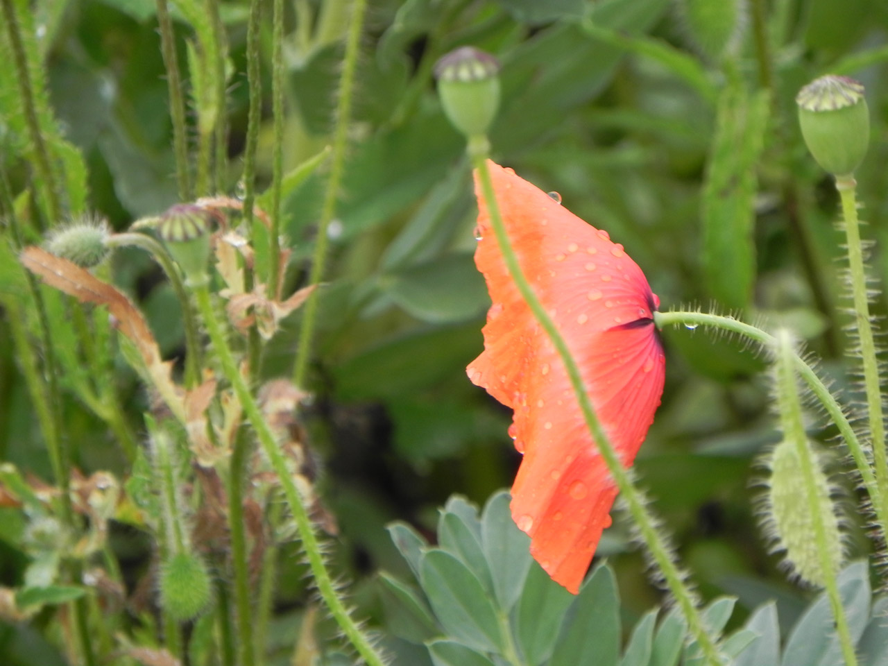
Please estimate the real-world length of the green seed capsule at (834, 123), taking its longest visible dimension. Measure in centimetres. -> My estimate is 1.6 cm.
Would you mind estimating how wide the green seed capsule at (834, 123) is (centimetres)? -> My estimate is 1.1 cm.
